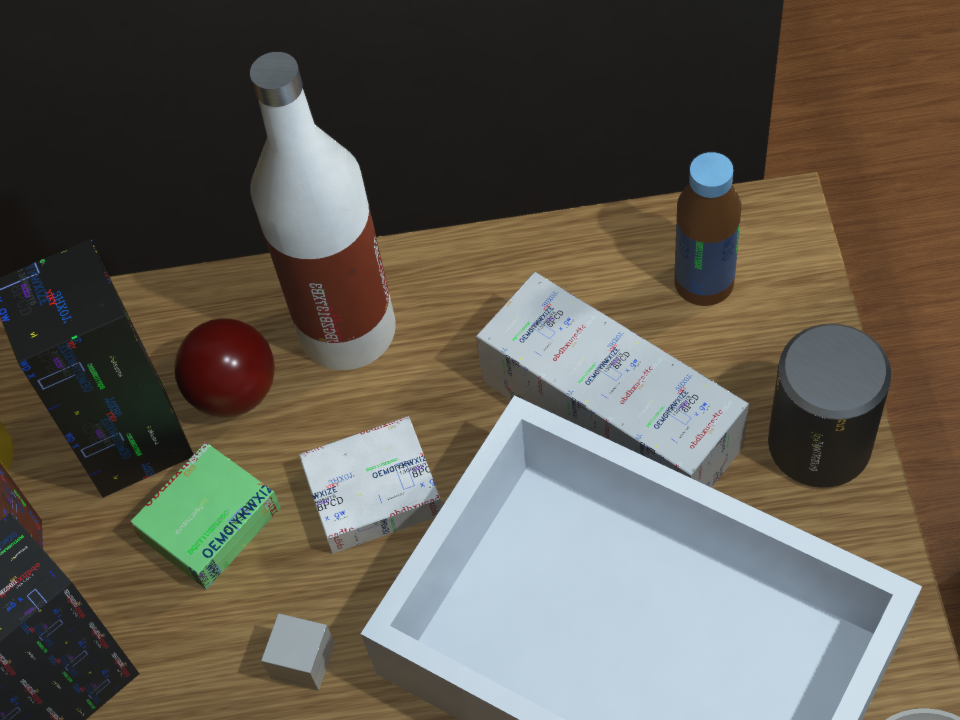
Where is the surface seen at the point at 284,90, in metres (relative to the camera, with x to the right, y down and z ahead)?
(-0.120, -0.166, 1.008)

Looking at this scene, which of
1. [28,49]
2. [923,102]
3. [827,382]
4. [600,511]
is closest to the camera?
[827,382]

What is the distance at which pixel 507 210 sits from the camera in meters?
1.596

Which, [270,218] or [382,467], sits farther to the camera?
[382,467]

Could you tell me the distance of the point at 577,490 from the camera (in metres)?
1.178

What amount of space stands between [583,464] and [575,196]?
510 mm

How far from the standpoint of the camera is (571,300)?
3.894 feet

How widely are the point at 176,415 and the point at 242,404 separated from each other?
0.237ft

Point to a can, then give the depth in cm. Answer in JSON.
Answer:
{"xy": [828, 404], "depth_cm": 107.7}

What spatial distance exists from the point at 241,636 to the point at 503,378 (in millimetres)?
263

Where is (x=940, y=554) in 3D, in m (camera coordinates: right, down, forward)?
(0.588, 0.248, 2.093)

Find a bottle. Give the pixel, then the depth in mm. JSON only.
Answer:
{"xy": [707, 232], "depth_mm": 1171}

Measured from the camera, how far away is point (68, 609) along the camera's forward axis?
1016mm

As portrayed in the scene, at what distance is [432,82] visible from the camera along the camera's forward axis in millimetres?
1424

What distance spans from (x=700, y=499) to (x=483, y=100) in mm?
507

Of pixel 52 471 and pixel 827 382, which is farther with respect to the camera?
pixel 52 471

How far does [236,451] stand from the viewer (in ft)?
4.007

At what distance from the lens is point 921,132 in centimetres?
243.8

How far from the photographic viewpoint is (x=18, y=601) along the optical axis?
3.264 feet
